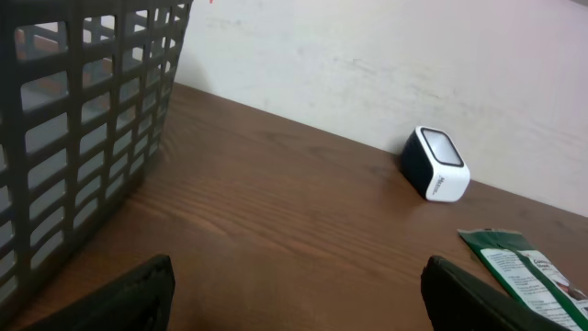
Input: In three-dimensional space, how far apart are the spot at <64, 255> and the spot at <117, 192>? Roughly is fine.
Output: The distance is about 0.06 metres.
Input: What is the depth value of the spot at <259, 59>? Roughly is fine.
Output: Estimated at 0.57 metres.
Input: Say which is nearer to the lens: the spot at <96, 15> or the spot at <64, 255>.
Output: The spot at <96, 15>, it seems.
